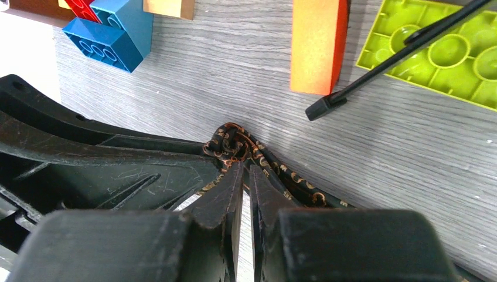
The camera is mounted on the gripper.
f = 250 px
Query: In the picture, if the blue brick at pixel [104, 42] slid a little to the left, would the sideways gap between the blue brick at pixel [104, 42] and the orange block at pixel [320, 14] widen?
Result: yes
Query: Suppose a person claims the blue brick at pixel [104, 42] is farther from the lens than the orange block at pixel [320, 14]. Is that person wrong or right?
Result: right
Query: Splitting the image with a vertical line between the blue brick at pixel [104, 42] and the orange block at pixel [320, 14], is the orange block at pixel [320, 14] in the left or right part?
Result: right
